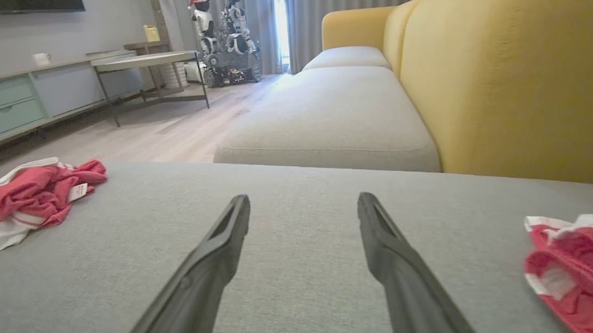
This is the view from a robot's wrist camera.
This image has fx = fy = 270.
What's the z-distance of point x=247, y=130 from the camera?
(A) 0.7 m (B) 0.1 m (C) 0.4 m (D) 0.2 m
A
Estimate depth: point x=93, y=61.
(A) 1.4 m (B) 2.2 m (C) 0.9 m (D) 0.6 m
B
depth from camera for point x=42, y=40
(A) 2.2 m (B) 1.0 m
A
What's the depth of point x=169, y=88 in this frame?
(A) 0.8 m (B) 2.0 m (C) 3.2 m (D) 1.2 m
C
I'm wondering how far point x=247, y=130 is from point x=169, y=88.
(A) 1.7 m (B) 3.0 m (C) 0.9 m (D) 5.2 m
B
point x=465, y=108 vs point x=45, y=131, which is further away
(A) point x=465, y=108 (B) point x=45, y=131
B
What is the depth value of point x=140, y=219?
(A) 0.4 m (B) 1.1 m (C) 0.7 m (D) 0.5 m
A
